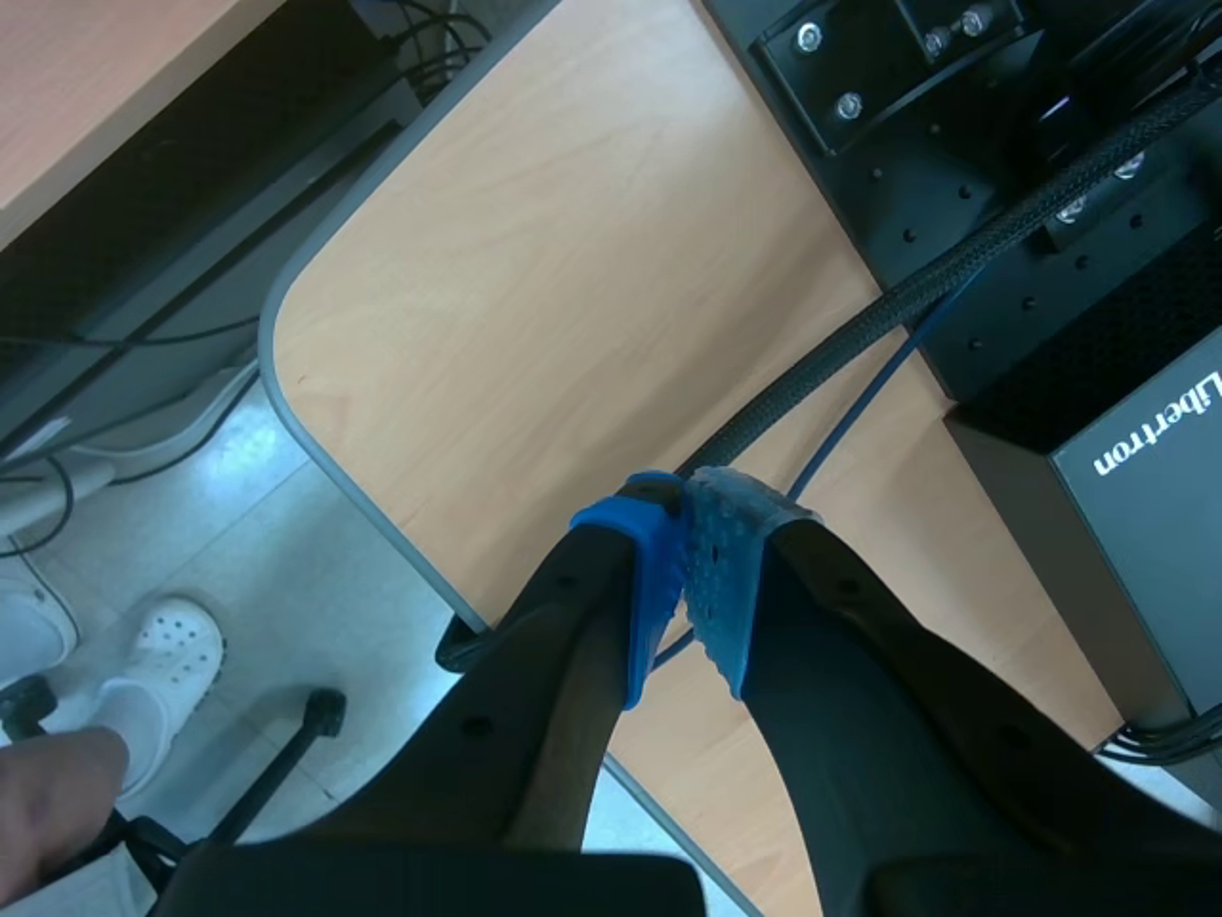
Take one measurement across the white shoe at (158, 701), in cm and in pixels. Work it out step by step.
True size ≈ 10.1 cm
Endpoints: (119, 676), (186, 719)
Size in pixels = √((186 − 119)² + (719 − 676)²) = 80 px
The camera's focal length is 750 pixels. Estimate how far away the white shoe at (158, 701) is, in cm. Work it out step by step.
Distance = focal length × true size / size in pixels = 750 × 10.1 / 80 = 94.7 cm
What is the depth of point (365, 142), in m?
0.512
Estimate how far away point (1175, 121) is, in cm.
28.3
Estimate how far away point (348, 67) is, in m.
0.447
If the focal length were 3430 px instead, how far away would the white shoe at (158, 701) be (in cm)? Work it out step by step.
Distance = focal length × true size / size in pixels = 3430 × 10.1 / 80 = 433.0 cm
